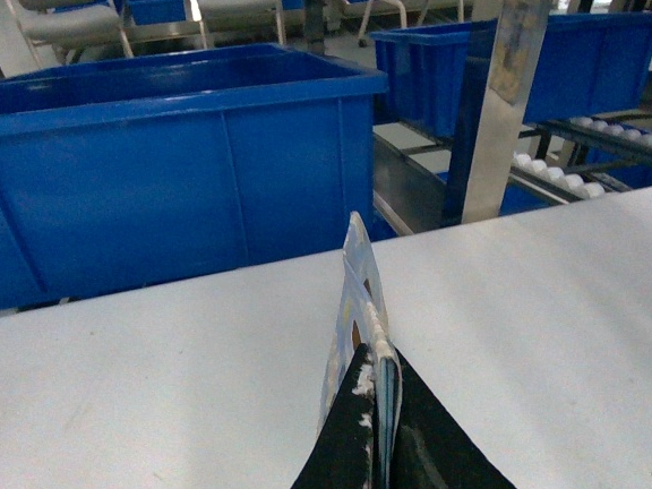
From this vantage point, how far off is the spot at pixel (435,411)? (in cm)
Roughly 7.4 cm.

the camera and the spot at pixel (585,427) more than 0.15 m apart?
Yes

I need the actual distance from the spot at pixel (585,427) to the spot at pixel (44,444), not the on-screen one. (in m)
It's about 0.320 m.

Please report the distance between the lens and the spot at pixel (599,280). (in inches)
13.8 in from the camera.

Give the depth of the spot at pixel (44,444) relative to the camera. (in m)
0.269 m, roughly.

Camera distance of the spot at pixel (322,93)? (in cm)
About 38.8 cm.

